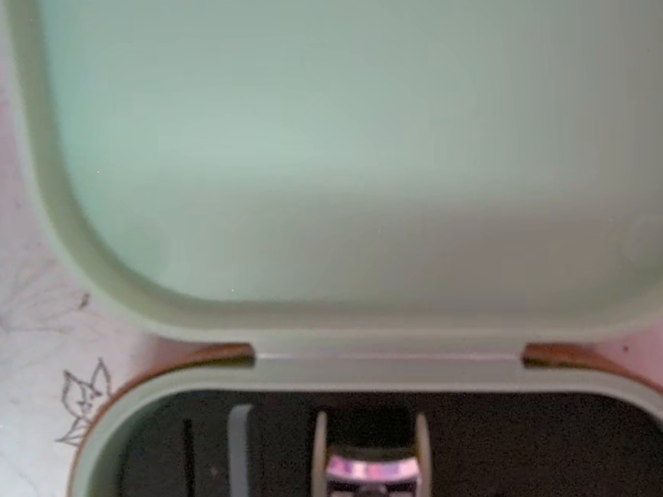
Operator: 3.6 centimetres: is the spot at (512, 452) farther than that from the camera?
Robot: Yes.
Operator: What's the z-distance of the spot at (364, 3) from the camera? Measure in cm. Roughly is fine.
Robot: Approx. 8 centimetres.
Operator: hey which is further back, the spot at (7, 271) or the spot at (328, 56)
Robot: The spot at (7, 271).
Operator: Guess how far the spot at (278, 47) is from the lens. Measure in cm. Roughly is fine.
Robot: Approx. 8 centimetres.
